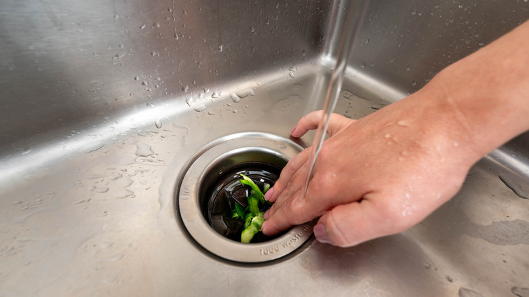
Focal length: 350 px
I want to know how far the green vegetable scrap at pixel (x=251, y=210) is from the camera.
Looks like 27.7 cm.
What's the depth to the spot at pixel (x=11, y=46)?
23.4 cm, roughly.
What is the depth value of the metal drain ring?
The camera is 28.6 cm from the metal drain ring.
